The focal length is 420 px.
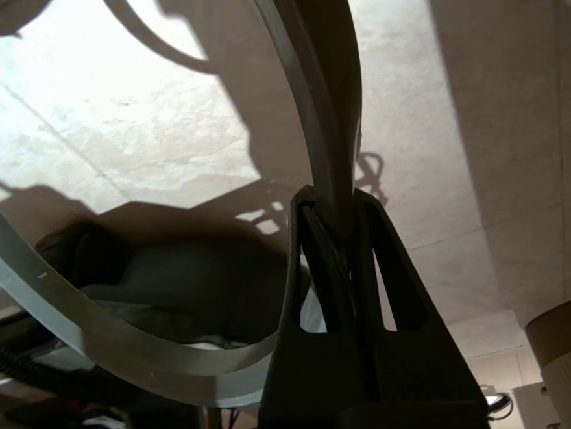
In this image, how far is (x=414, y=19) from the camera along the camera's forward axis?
0.46m

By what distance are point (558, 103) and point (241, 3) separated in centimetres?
43.0

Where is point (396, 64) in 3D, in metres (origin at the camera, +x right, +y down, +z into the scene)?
(0.134, -0.181, 0.496)

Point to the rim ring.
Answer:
(21, 267)

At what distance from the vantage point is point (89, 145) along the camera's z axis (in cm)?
57.2

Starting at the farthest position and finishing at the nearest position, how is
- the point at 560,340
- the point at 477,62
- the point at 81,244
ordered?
the point at 560,340, the point at 81,244, the point at 477,62

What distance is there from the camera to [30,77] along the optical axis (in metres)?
0.50

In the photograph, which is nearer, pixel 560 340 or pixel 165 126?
pixel 165 126

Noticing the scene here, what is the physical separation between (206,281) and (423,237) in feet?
1.23

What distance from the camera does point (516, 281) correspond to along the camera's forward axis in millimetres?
806

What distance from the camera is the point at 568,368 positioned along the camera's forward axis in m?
0.81

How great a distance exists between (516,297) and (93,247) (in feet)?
2.69

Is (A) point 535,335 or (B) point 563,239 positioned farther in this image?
(A) point 535,335

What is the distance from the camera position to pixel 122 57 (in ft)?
1.60

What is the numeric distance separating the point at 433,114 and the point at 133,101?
38.7 centimetres

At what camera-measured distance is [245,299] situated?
2.056 feet

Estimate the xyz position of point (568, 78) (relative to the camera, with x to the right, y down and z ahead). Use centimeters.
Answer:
(36.1, -17.4, 51.2)

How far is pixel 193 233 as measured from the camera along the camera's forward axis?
69.8 cm
